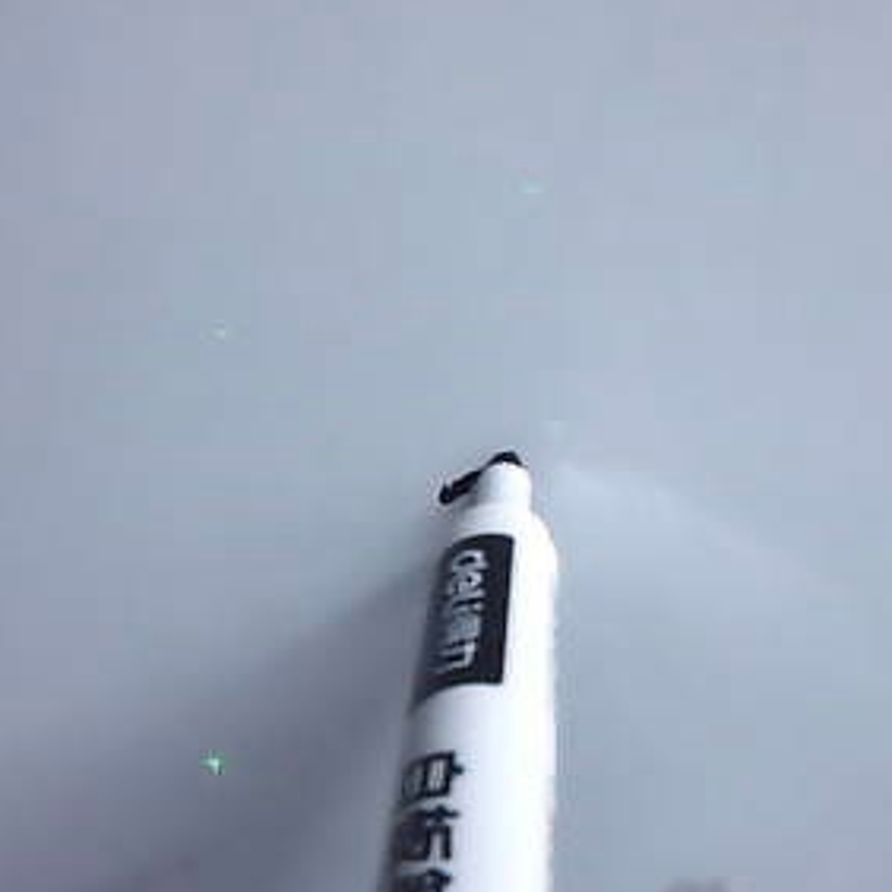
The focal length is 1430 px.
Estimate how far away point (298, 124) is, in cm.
19.0
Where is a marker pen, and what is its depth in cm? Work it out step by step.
Location: (466, 877)
Edges: (393, 811), (549, 836)
Size in the image = sqrt((549 - 393)^2 + (836 - 811)^2) = 158 px
True size ≈ 1.3 cm
Distance from the camera = focal length * true size / size in the image = 1430 * 1.3 / 158 = 11.8 cm
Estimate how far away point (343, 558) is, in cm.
19.6
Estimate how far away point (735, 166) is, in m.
0.179
